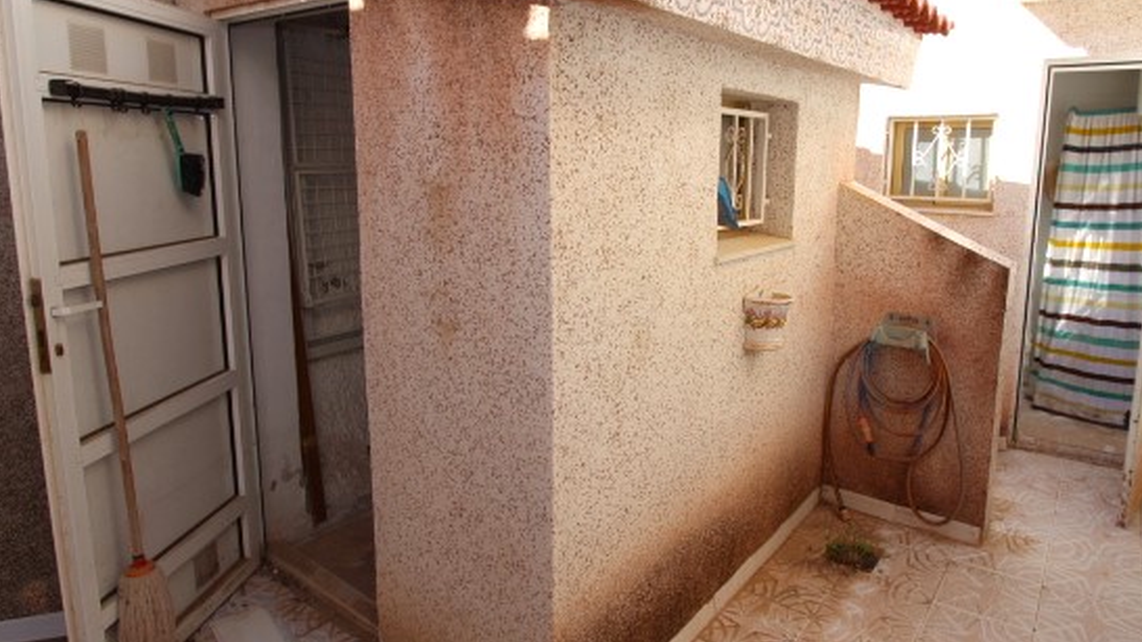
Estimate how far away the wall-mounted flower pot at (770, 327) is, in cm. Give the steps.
Edges: (768, 293), (768, 352)
Actual size ≈ 30.6 cm
Apparent size = 352 − 293 = 59 px
Focal length ≈ 730 px
Depth = focal length × actual size ÷ apparent size = 730 × 30.6 ÷ 59 = 378.6 cm
